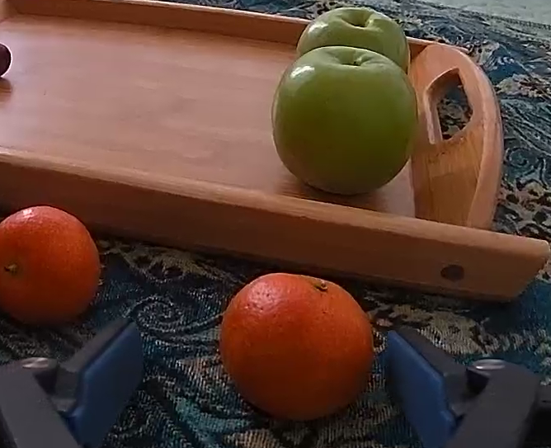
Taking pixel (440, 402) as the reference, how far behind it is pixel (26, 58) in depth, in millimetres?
252
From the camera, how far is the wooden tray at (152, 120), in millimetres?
285
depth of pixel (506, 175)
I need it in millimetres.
286
